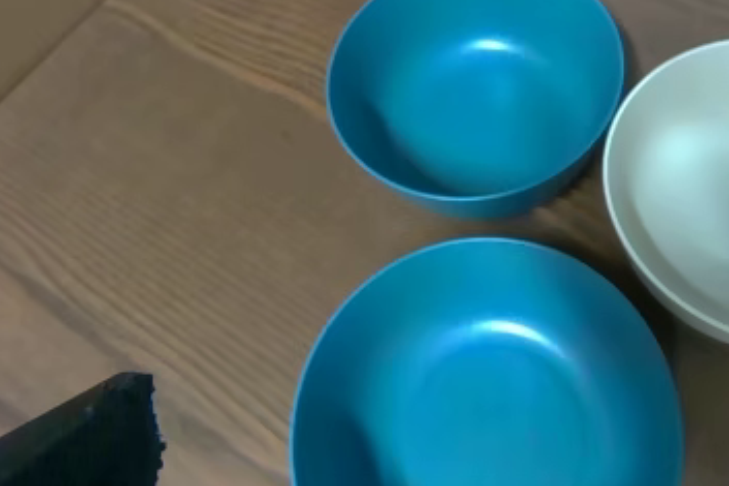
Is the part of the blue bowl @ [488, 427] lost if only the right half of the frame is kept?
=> No.
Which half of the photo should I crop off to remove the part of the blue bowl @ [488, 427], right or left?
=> Right.
